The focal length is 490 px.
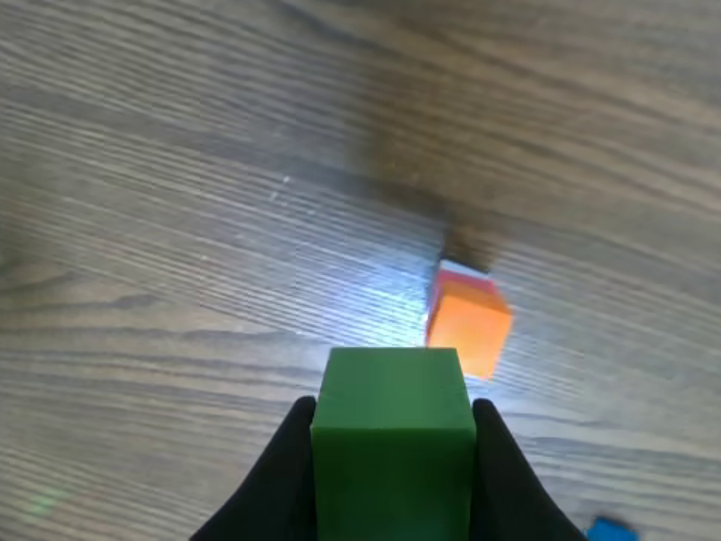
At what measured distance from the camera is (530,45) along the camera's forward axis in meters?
0.223

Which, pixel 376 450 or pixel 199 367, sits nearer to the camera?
pixel 376 450

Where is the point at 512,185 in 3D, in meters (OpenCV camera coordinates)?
(0.074, -0.041, 0.234)

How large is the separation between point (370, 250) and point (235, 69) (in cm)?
11.0

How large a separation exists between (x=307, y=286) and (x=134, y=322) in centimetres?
10.2

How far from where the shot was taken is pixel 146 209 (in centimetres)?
26.6

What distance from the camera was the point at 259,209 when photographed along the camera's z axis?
25.7 cm

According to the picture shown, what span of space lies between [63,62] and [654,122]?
0.291 m

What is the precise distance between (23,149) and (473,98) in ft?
0.775

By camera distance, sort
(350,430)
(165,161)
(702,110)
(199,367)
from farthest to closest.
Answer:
(199,367), (165,161), (702,110), (350,430)

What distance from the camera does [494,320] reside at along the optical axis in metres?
0.176

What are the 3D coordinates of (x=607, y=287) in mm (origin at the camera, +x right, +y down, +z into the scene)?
(123, 9, 237)

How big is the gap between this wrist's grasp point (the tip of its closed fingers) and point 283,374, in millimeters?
183

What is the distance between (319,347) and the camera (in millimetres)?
267

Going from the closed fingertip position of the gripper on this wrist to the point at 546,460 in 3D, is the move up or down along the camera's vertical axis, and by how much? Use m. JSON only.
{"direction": "down", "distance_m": 0.072}

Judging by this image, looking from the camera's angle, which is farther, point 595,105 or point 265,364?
point 265,364

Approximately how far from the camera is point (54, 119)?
0.265 m

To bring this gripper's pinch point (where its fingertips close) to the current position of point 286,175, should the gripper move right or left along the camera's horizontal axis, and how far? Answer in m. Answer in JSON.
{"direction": "left", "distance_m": 0.043}

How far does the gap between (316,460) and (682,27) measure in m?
0.245

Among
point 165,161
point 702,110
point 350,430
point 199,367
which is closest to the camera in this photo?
point 350,430

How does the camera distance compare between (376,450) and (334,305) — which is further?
(334,305)

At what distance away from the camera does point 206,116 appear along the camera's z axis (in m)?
0.252

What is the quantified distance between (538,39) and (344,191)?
0.376 ft

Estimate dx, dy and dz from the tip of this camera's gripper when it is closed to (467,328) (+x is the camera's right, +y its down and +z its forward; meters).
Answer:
(0.033, -0.010, 0.079)

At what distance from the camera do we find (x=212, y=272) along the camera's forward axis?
0.268m

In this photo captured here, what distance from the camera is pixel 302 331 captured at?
26.7 centimetres

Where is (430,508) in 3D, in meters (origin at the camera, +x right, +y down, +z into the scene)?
(0.012, 0.039, 0.080)
